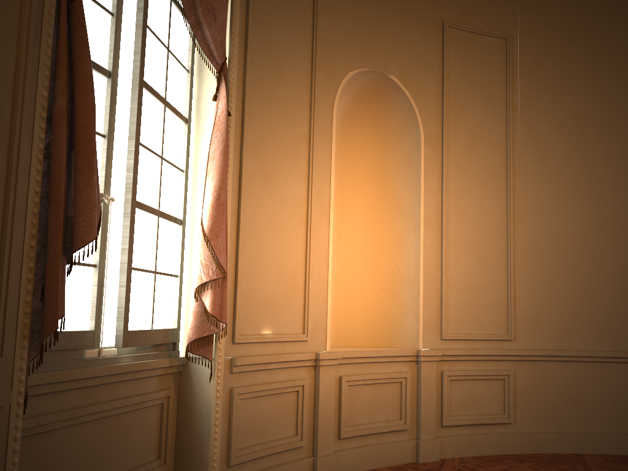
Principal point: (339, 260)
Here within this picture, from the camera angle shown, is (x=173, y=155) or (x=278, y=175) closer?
(x=173, y=155)

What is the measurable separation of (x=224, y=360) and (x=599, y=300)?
11.4ft

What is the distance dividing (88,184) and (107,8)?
1.18 meters

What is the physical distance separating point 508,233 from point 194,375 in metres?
3.03

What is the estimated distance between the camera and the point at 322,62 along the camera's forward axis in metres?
4.05

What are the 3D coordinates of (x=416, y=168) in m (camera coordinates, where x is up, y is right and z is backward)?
(0.79, 0.66, -4.66)

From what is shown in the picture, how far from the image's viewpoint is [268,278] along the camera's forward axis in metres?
3.53

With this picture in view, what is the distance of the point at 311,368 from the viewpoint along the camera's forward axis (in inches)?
150

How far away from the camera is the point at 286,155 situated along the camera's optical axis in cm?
373

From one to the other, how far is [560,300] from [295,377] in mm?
2615

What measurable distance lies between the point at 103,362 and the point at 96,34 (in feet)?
5.14

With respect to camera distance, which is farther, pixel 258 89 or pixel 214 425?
pixel 258 89

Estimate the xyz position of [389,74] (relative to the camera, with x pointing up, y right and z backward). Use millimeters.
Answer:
(1543, 415, -4510)

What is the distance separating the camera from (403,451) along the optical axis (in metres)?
4.28

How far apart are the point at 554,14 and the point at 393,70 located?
1.86 meters

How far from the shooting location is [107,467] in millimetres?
2649

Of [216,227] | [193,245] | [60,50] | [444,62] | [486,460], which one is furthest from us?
[444,62]

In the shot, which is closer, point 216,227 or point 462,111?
point 216,227

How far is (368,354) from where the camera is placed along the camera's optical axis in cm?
413

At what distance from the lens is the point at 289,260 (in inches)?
146

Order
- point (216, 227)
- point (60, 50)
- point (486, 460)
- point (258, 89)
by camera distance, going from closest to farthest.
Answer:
point (60, 50), point (216, 227), point (258, 89), point (486, 460)

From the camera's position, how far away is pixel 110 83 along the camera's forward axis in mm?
2662

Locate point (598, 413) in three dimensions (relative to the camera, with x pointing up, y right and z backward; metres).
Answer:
(-1.35, 2.29, -4.80)
